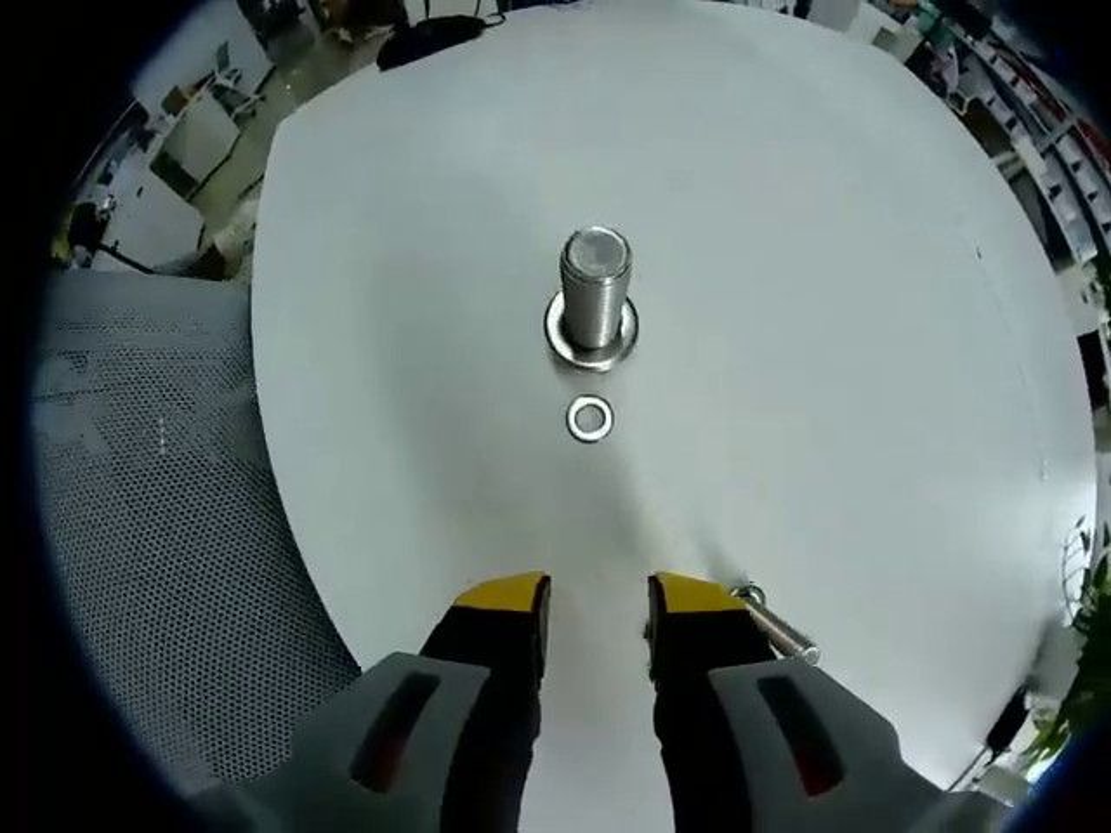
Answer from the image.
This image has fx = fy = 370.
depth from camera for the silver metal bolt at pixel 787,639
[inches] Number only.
3.6

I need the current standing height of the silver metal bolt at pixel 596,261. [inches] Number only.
2.7

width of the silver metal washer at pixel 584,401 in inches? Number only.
0.8

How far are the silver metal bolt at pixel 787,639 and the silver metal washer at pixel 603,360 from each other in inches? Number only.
4.9

